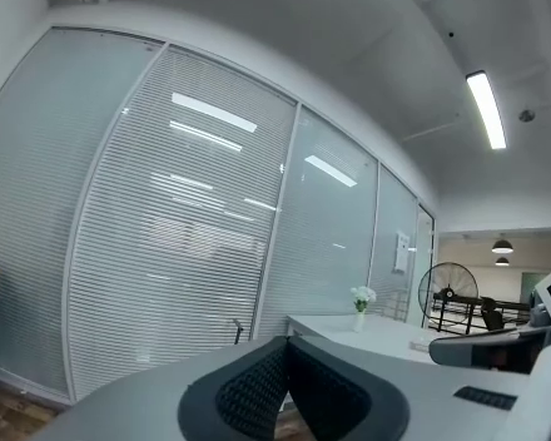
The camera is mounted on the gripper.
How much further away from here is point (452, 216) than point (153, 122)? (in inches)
57.2
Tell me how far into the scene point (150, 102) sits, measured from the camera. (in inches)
31.9
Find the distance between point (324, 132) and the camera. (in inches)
52.9
